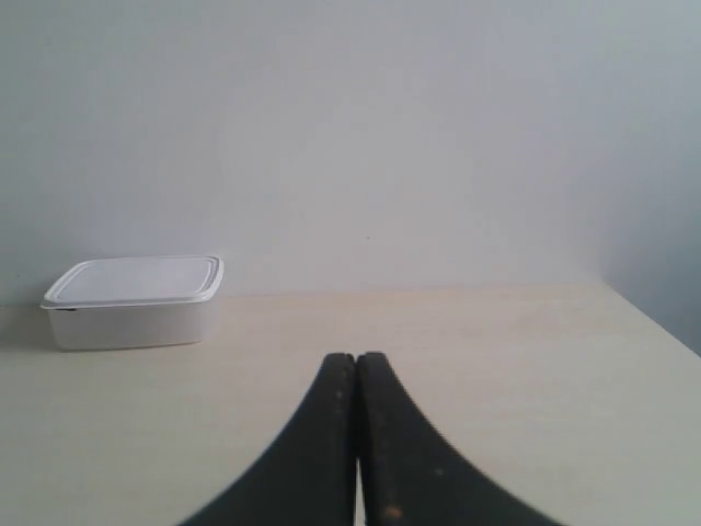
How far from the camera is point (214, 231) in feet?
2.203

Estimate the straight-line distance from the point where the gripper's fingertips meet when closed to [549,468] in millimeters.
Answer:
371

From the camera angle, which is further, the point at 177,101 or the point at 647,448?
the point at 177,101

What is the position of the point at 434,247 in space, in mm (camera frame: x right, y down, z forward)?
(111, 6, 700)

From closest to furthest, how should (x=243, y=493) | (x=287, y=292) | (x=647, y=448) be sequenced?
(x=243, y=493)
(x=647, y=448)
(x=287, y=292)

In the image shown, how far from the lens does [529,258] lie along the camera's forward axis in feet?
2.350

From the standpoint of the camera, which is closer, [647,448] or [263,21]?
[647,448]

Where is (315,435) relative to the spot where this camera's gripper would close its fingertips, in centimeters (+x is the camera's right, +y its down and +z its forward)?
(-0.7, -0.4, -3.7)

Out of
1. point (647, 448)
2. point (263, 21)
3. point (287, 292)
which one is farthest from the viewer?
point (287, 292)

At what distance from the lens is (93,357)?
0.577 meters

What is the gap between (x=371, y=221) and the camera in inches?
26.77

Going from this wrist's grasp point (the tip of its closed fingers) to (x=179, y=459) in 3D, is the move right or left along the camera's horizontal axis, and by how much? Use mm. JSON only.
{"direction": "left", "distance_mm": 137}

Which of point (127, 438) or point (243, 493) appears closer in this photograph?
point (243, 493)

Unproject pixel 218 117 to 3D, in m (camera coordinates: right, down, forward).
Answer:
(-0.148, -0.142, 0.617)

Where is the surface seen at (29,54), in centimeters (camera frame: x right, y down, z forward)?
(-34.0, -20.0, 57.9)

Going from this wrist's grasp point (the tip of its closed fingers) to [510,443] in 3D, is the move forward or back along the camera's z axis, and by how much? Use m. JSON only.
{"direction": "forward", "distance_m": 0.332}

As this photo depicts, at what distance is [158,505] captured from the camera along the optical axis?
0.393 metres

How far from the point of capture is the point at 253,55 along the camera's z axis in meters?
0.593

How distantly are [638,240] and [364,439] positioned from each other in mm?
730

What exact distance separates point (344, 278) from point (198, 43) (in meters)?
0.329

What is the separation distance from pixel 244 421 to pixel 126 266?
281 mm

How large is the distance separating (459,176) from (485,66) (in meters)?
0.130

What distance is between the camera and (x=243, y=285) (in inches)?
27.70

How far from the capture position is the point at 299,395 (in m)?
0.514

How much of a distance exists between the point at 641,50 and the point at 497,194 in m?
0.222

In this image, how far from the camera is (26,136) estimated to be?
61.2 cm

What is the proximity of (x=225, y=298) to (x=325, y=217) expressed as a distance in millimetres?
172
